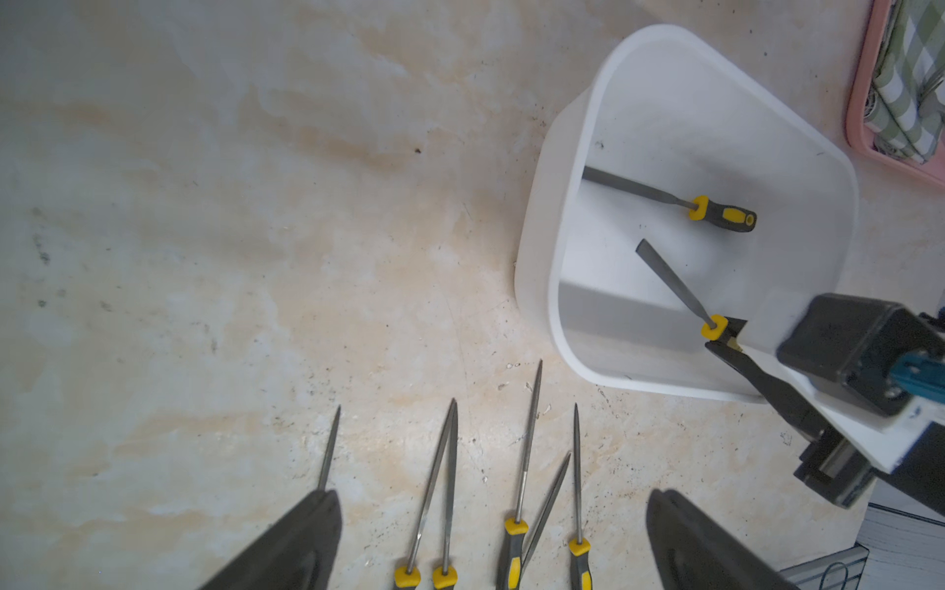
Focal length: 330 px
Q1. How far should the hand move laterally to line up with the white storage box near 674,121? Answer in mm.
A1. right by 121 mm

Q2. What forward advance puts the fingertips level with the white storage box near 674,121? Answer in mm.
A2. 170 mm

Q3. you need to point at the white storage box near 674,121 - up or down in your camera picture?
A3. up

